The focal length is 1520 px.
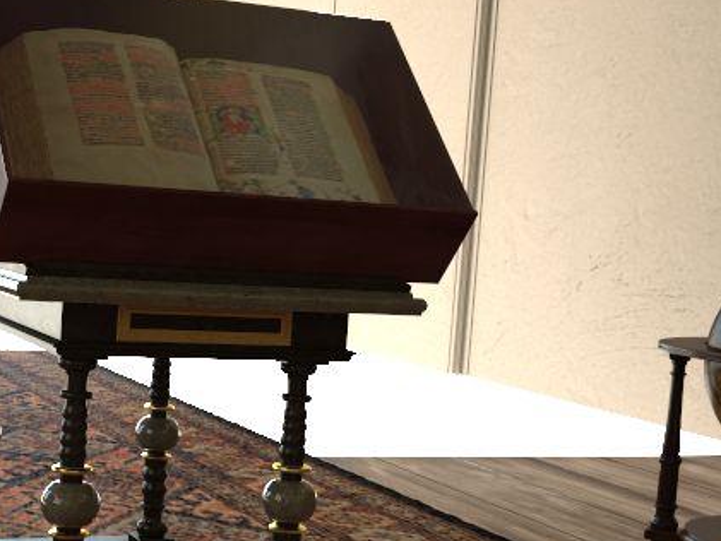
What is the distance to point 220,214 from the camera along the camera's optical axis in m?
3.74

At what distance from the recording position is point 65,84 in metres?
3.79

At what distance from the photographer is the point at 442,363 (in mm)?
14039

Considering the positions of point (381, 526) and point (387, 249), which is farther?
point (381, 526)

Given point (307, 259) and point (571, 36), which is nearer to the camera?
point (307, 259)

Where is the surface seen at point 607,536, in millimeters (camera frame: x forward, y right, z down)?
(7006, 1136, 1230)

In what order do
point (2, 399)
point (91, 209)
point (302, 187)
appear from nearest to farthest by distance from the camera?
1. point (91, 209)
2. point (302, 187)
3. point (2, 399)

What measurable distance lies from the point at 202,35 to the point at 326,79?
36cm

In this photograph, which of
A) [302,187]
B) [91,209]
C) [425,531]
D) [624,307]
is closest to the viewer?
[91,209]

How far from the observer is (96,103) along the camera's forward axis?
149 inches

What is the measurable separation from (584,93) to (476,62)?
1637mm

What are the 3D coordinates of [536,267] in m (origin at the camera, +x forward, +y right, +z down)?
(12.88, 1.48, -0.02)

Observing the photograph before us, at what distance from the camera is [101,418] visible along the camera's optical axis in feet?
30.5

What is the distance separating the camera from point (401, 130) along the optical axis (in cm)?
417

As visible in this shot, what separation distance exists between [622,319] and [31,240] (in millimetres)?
8626

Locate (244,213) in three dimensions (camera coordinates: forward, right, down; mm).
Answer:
(3757, -289, -141)

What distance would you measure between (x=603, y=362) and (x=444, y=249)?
8.10 m

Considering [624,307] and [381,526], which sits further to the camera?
[624,307]

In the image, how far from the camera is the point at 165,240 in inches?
148

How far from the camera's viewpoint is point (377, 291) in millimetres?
4069

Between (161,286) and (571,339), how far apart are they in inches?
349

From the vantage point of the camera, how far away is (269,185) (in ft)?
12.5

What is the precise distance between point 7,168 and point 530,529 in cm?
415
